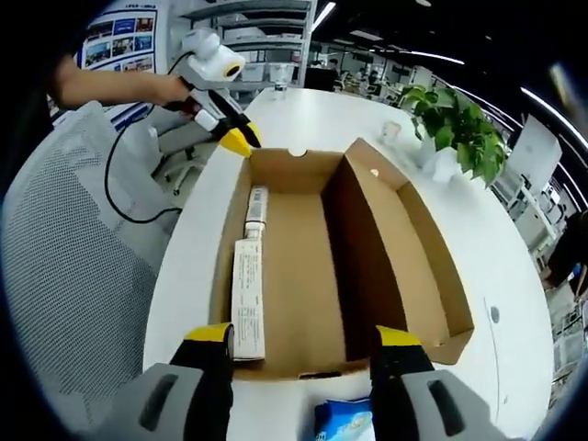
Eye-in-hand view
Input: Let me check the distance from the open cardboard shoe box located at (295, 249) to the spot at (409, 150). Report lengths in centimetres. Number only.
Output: 63.3
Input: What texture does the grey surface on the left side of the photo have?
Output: It has a fine mesh texture with lots of tiny dots or holes.
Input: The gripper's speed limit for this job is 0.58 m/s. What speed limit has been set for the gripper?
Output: The gripper's speed limit is set to 0.58 m/s.
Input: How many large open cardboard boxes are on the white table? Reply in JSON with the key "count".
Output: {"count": 1}
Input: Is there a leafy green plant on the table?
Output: Yes, there is.
